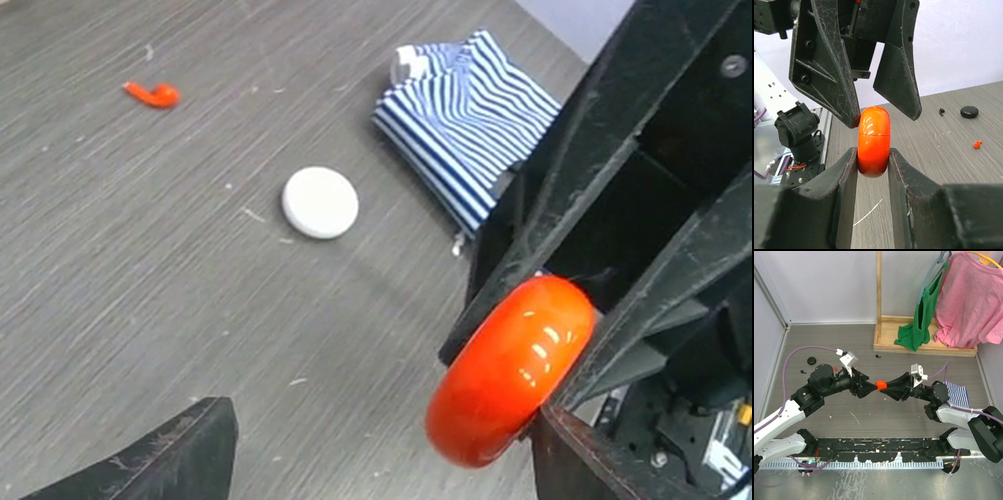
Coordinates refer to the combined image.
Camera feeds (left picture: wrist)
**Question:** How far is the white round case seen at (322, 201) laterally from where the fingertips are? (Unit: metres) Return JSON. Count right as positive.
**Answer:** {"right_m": -0.043}

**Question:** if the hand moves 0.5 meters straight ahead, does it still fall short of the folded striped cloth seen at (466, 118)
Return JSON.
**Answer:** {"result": false}

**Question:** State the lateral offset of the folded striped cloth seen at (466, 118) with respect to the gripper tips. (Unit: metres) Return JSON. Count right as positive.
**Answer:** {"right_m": 0.060}

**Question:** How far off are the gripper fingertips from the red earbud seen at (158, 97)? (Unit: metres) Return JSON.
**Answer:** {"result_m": 0.377}

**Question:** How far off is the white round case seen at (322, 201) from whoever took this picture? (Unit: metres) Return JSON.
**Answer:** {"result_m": 0.460}

